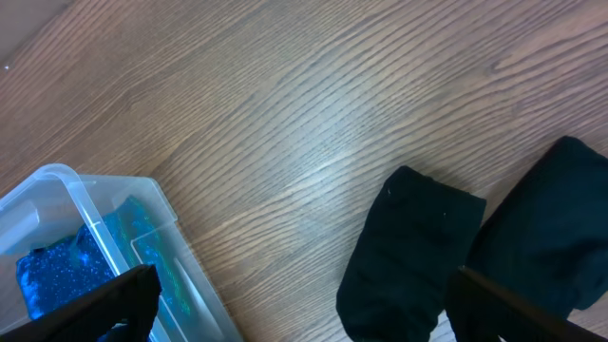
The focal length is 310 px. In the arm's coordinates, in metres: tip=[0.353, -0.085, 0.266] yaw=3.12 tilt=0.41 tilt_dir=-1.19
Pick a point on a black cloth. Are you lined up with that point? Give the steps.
Black cloth: at (423, 222)
Spot straight below the gripper: (342, 186)
Error right in the picture ≈ 0.086 m
Error up in the picture ≈ -0.032 m
Picture right, in the arm's axes = (cos(yaw), sin(yaw)) = (cos(3.12), sin(3.12)) = (-1.000, 0.022)
Picture up, in the arm's axes = (-sin(yaw), cos(yaw)) = (-0.022, -1.000)
Move = error right × picture right + error up × picture up = 0.086 × (-1.000, 0.022) + (-0.032) × (-0.022, -1.000) = (-0.085, 0.034) m
Goal = tip + move = (0.353, -0.085) + (-0.085, 0.034) = (0.268, -0.051) m
Length of the move = √((-0.085)² + 0.034²) = 0.092 m
Lined up (within 0.02 m)? 0.092 ≥ 0.02, so no
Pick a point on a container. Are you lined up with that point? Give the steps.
Container: at (62, 199)
Spot straight below the gripper: (342, 186)
Error right in the picture ≈ -0.304 m
Error up in the picture ≈ -0.013 m
Picture right, in the arm's axes = (cos(yaw), sin(yaw)) = (cos(3.12), sin(3.12)) = (-1.000, 0.022)
Picture up, in the arm's axes = (-sin(yaw), cos(yaw)) = (-0.022, -1.000)
Move = error right × picture right + error up × picture up = -0.304 × (-1.000, 0.022) + (-0.013) × (-0.022, -1.000) = (0.304, 0.006) m
Goal = tip + move = (0.353, -0.085) + (0.304, 0.006) = (0.657, -0.079) m
Length of the move = √(0.304² + 0.006²) = 0.304 m
Lined up (within 0.02 m)? 0.304 ≥ 0.02, so no
